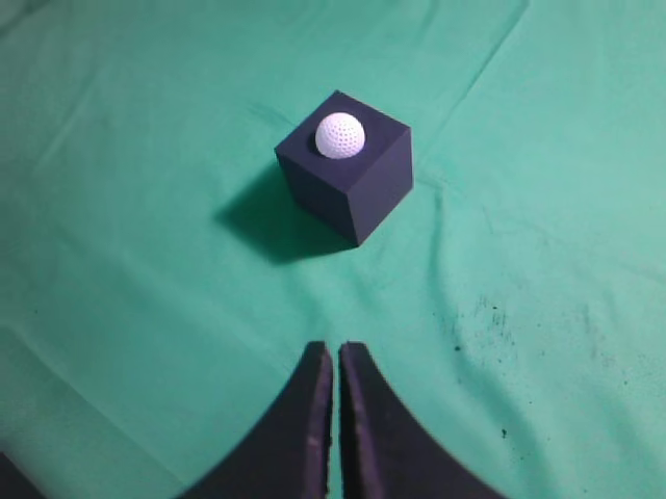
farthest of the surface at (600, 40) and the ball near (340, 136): The surface at (600, 40)
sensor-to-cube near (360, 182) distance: 39 cm
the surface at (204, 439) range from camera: 39 cm
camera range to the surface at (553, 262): 42 cm
